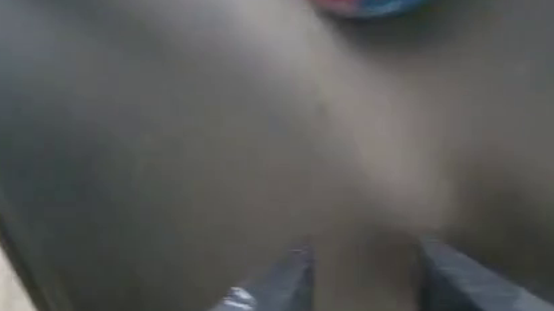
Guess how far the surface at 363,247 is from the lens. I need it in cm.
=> about 15.6 cm
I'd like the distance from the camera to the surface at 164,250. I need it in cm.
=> about 19.4 cm
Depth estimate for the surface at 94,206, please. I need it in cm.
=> about 21.4 cm
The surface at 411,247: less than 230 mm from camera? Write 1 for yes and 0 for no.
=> 1
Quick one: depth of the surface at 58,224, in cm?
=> about 22.3 cm
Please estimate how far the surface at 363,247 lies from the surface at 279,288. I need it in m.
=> about 0.088 m
